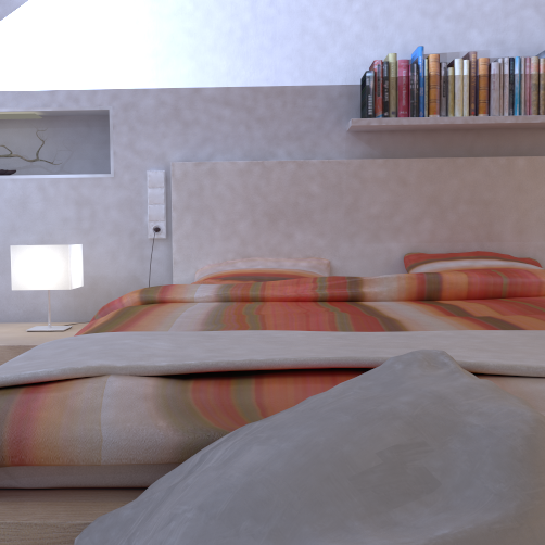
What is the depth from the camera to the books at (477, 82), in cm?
390.7
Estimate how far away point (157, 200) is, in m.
4.093
